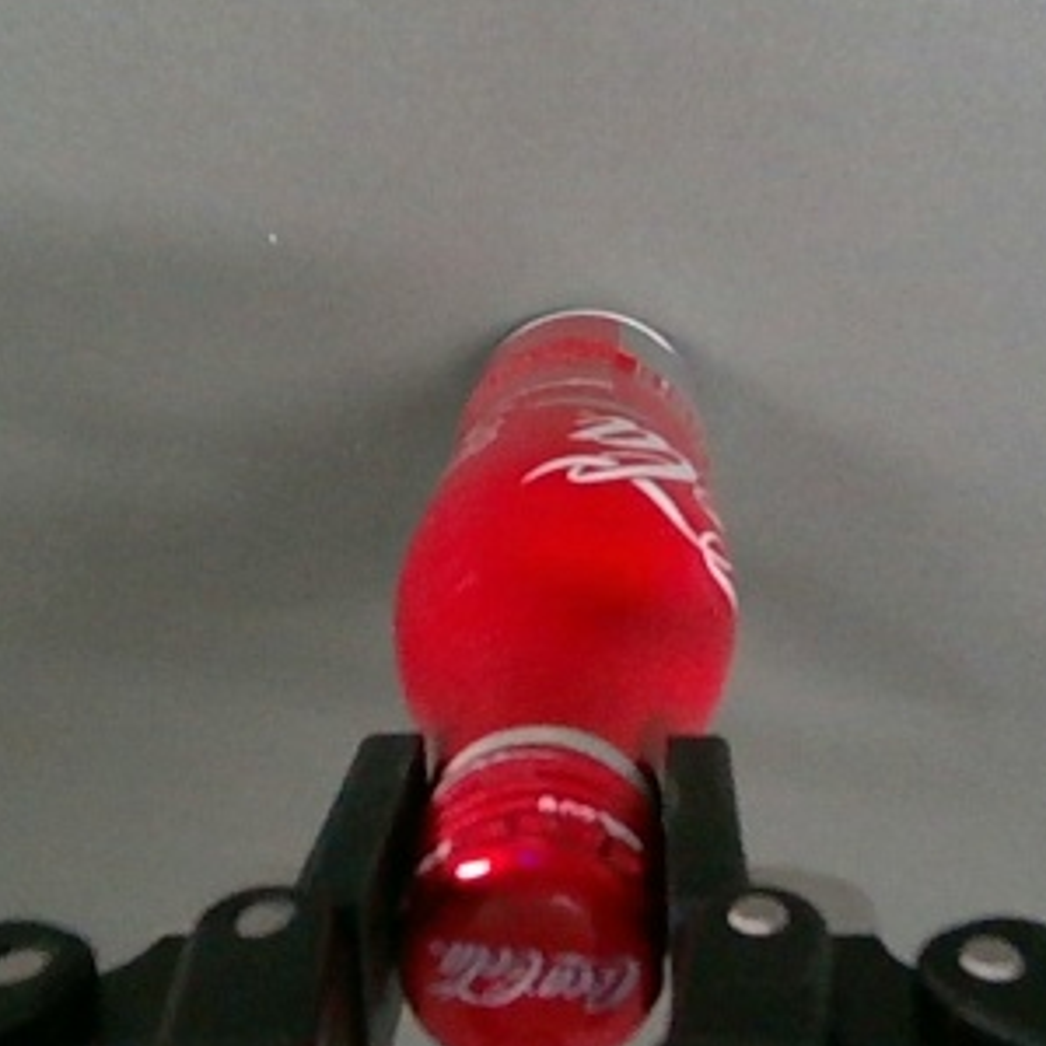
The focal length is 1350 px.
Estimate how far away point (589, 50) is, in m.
0.296
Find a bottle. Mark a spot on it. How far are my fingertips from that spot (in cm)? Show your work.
Where the fingertips would meet: pixel (526, 811), depth: about 15.5 cm
Bottle: pixel (568, 582), depth: about 16.5 cm
Ahead = object depth - fingertip depth = 16.5 - 15.5 = 1.0 cm
Right of the fingertips: about 0.5 cm
Down from the fingertips: about -2.5 cm
Straight-line distance = sqrt(ahead^2 + right^2 + down^2) = sqrt(1.0^2 + 0.5^2 + (-2.5)^2) = 2.7 cm
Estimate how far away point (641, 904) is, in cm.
12.6
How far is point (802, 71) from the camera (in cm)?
29.8
